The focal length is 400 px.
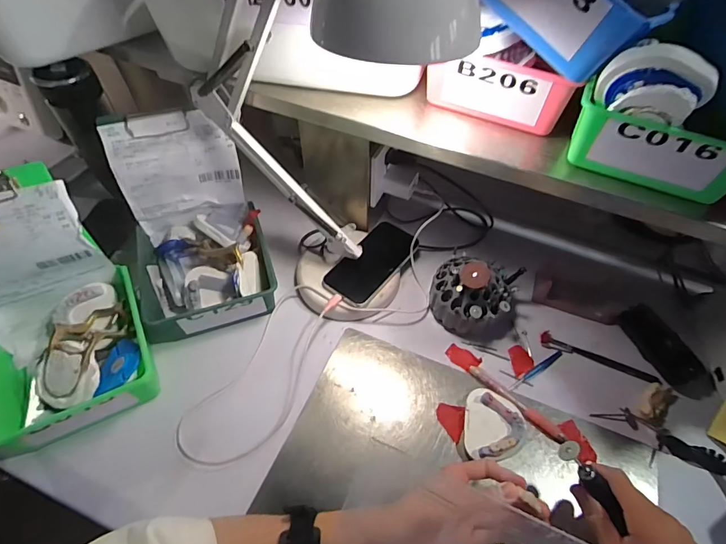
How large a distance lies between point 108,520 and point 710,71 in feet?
2.178

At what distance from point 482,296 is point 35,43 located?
1.879 feet

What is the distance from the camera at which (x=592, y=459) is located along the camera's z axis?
1.452 ft

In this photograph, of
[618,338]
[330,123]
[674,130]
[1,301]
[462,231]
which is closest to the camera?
[674,130]

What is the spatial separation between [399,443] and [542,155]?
0.351 m

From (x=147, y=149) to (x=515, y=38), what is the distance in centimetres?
42.6

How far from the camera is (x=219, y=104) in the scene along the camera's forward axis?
43.7 centimetres

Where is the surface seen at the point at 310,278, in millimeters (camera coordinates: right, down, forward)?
(-70, 10, 552)

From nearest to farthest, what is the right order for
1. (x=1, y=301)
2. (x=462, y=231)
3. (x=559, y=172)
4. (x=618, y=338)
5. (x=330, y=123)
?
(x=559, y=172)
(x=330, y=123)
(x=1, y=301)
(x=618, y=338)
(x=462, y=231)

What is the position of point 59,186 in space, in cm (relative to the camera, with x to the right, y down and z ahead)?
(-31.8, -9.1, 44.5)

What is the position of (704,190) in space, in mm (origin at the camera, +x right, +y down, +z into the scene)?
(297, -71, 323)

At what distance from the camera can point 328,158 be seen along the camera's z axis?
651 millimetres

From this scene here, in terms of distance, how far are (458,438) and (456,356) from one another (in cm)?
10.6

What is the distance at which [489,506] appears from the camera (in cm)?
31.3

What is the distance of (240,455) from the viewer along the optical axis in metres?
0.450

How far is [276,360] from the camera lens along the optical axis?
50.9 centimetres

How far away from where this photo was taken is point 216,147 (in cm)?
52.3

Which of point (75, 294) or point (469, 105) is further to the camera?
point (75, 294)

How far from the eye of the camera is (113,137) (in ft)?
1.594

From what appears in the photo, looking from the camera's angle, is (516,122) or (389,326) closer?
(516,122)

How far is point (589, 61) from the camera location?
299 mm

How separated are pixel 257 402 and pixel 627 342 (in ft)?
1.646

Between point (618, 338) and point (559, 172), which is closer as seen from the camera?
point (559, 172)
